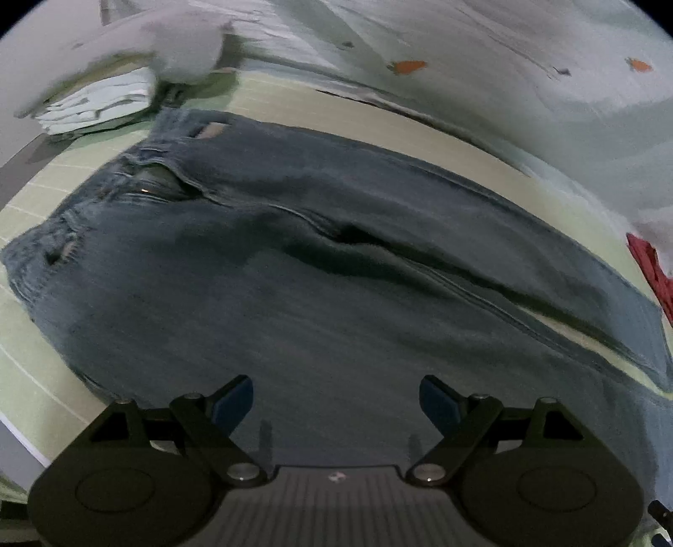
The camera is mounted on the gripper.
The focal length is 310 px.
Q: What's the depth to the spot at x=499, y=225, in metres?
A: 0.351 meters.
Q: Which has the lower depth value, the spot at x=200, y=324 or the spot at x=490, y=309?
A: The spot at x=200, y=324.
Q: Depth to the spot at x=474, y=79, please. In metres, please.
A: 0.401 meters.
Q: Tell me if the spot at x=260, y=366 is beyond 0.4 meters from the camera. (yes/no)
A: No.
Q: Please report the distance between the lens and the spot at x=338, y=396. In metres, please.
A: 0.204 meters.
